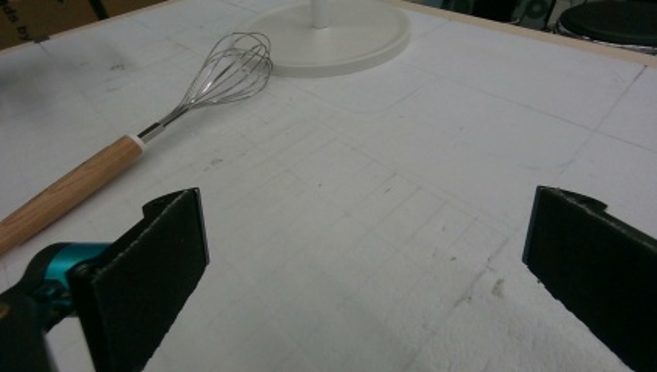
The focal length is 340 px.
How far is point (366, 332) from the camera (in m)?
0.145
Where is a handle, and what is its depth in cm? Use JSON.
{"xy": [64, 194], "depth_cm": 21.3}
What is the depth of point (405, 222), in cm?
18.6
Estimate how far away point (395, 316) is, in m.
0.149
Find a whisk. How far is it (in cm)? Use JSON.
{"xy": [231, 78], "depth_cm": 34.3}
